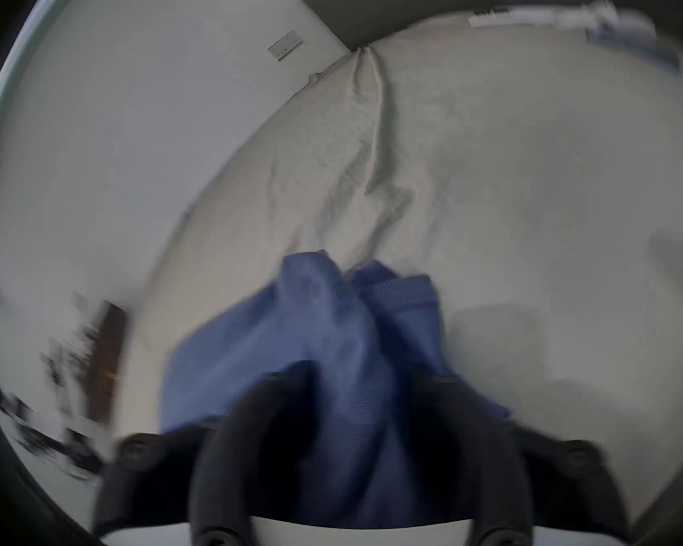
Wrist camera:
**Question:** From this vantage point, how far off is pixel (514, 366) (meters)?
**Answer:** 0.080 meters

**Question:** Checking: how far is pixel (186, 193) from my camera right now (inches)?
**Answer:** 43.2 inches

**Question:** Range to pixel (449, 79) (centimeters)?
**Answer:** 20.2 centimeters

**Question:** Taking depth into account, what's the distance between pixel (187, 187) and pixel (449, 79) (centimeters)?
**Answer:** 134.0 centimeters

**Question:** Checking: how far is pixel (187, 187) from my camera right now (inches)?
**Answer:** 42.6 inches

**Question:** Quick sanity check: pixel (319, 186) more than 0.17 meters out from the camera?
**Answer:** Yes

